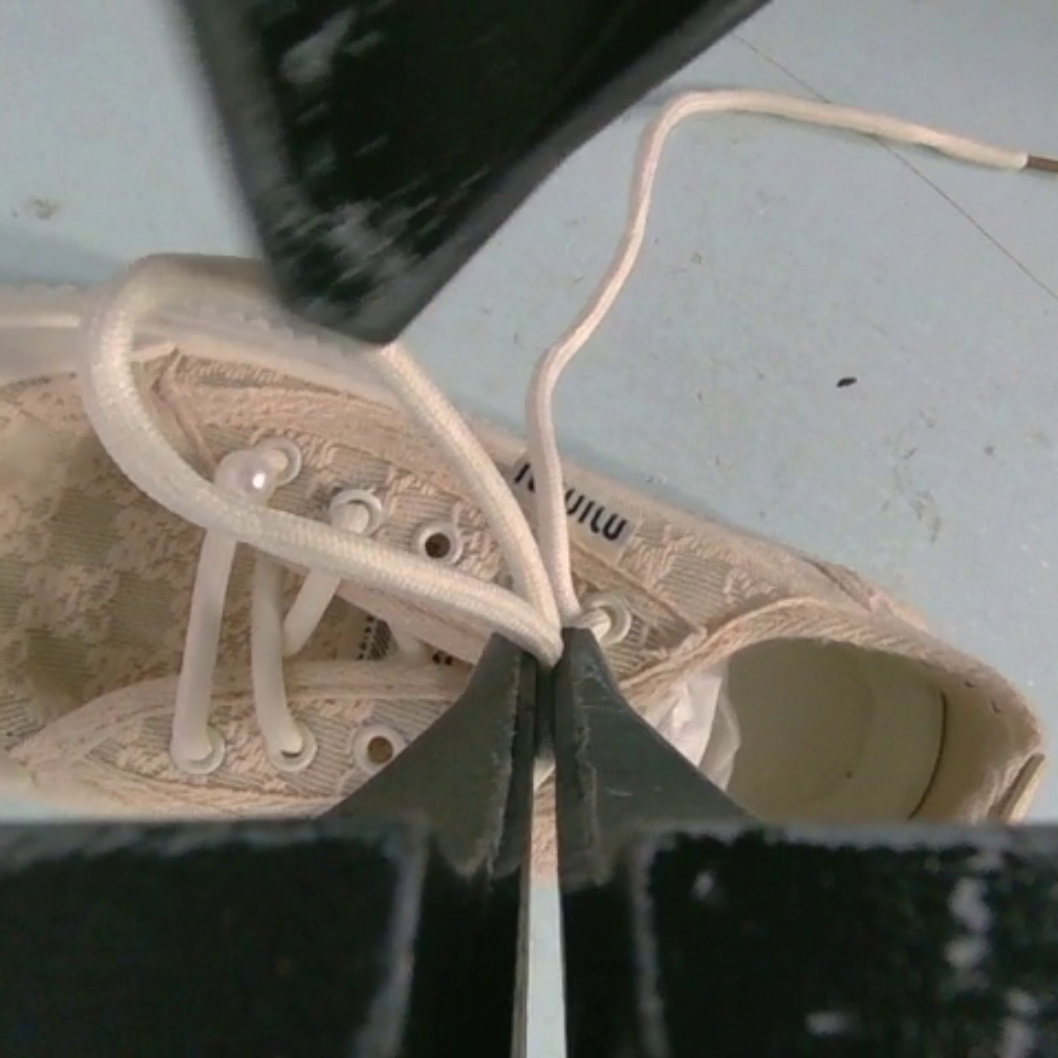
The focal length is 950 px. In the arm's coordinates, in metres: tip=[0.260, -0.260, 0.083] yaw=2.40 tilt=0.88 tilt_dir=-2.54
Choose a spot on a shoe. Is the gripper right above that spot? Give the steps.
Shoe: at (106, 629)
Spot straight below the gripper: (469, 597)
Error right in the picture: about -0.072 m
Error up in the picture: about 0.000 m
Picture right, in the arm's axes = (cos(yaw), sin(yaw)) = (cos(2.40), sin(2.40)) = (-0.737, 0.675)
Picture up, in the arm's axes = (-sin(yaw), cos(yaw)) = (-0.675, -0.737)
Move = error right * picture right + error up * picture up = -0.072 * (-0.737, 0.675) + 0.000 * (-0.675, -0.737) = (0.053, -0.049) m
Goal = tip + move = (0.260, -0.260) + (0.053, -0.049) = (0.313, -0.309) m
Length of the move = sqrt(0.053^2 + (-0.049)^2) = 0.072 m
Lined up (within 0.02 m)? 0.072 >= 0.02, so no
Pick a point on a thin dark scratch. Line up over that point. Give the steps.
Thin dark scratch: at (774, 65)
Spot straight below the gripper: (469, 597)
Error right in the picture: about 0.079 m
Error up in the picture: about 0.132 m
Picture right, in the arm's axes = (cos(yaw), sin(yaw)) = (cos(2.40), sin(2.40)) = (-0.737, 0.675)
Picture up, in the arm's axes = (-sin(yaw), cos(yaw)) = (-0.675, -0.737)
Move = error right * picture right + error up * picture up = 0.079 * (-0.737, 0.675) + 0.132 * (-0.675, -0.737) = (-0.147, -0.044) m
Goal = tip + move = (0.260, -0.260) + (-0.147, -0.044) = (0.113, -0.304) m
Length of the move = sqrt((-0.147)^2 + (-0.044)^2) = 0.153 m
Lined up before the move (within 0.02 m)? 0.153 >= 0.02, so no
